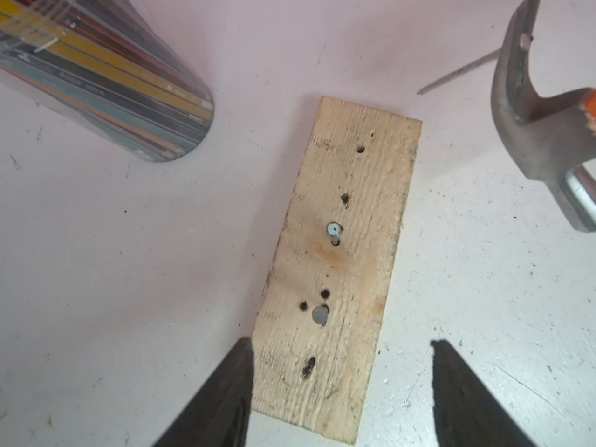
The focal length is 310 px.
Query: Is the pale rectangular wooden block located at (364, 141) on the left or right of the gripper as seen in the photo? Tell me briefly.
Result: Right!
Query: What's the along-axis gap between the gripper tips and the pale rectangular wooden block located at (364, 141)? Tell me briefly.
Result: Roughly 0.154 m ahead of the tips.
